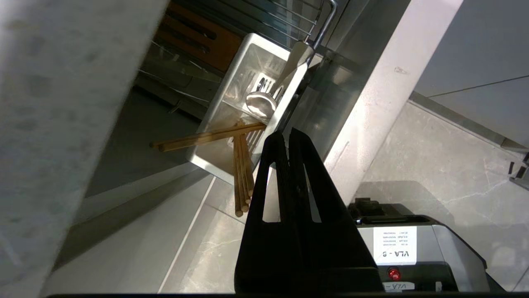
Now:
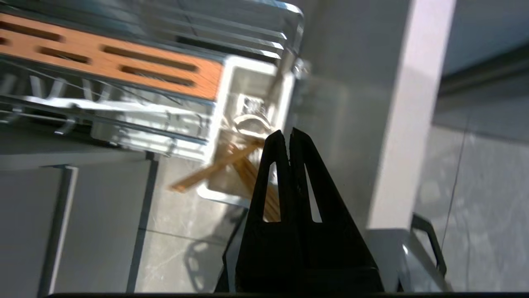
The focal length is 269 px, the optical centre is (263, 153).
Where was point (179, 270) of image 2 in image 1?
[237, 250]
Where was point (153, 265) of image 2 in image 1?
[215, 239]
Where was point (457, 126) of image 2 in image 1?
out of view
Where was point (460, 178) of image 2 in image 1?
out of view
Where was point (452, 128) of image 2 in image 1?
out of view
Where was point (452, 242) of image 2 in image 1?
out of view
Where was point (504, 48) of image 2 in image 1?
out of view
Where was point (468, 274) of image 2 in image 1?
out of view
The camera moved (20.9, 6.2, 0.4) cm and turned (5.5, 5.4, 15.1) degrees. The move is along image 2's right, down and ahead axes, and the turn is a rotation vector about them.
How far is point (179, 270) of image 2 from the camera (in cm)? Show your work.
Match in image 1: (237, 250)
Lens distortion: small
Without the rotation = (237, 250) rotated by (-5.5, -5.4, -15.1) degrees = (241, 288)
Disparity in x = 241 - 179 = 62 px
Pixels from centre = 241 - 263 = -22 px
Depth = (focal length * move right - pixels from centre * move ahead) / disparity = (269 * 20.9 - (-22) * 0.4) / 62 = (5622.1 - (-8.8)) / 62 = 5630.9 / 62 = 90.8 cm
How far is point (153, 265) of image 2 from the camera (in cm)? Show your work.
Match in image 1: (215, 239)
Lens distortion: small
Without the rotation = (215, 239) rotated by (-5.5, -5.4, -15.1) degrees = (215, 284)
Disparity in x = 215 - 153 = 62 px
Pixels from centre = 215 - 263 = -48 px
Depth = (focal length * move right - pixels from centre * move ahead) / disparity = (269 * 20.9 - (-48) * 0.4) / 62 = (5622.1 - (-19.2)) / 62 = 5641.3 / 62 = 91.0 cm
